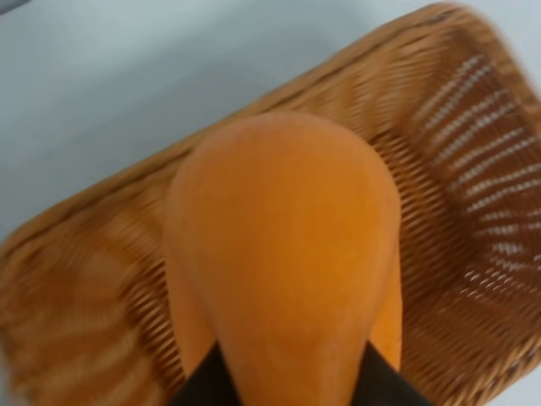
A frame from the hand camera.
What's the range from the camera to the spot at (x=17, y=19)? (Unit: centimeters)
35.4 centimeters

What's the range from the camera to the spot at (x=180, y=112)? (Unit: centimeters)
35.6 centimeters

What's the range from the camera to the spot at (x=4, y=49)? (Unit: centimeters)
35.0 centimeters

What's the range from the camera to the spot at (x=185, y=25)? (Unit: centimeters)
36.3 centimeters

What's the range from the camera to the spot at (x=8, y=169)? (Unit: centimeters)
34.2 centimeters

